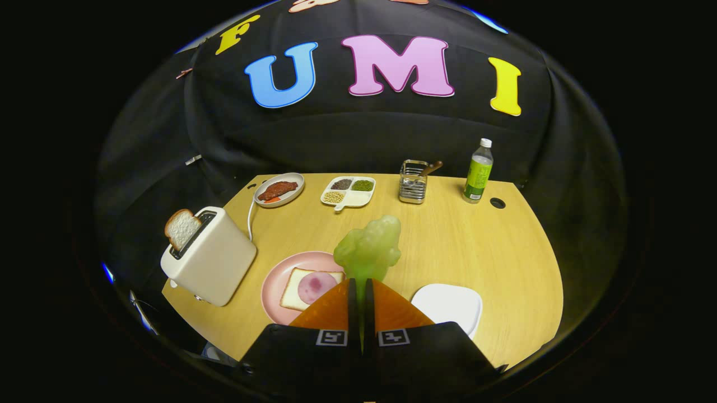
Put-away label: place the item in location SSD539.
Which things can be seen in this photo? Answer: On a wooden table there are a toaster with bread, a plate of meat, a divided dish, a metal container, a bottle, a pink plate with bread and a round pink slice, and a white plate, with a gripper holding lettuce in front and colorful letters on a dark cloth behind.
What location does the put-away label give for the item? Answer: The put-away label gives the location SSD539.
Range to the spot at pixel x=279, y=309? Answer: 26.6 cm.
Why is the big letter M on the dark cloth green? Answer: The big letter M isn't green; it's pink.
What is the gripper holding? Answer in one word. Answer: Lettuce
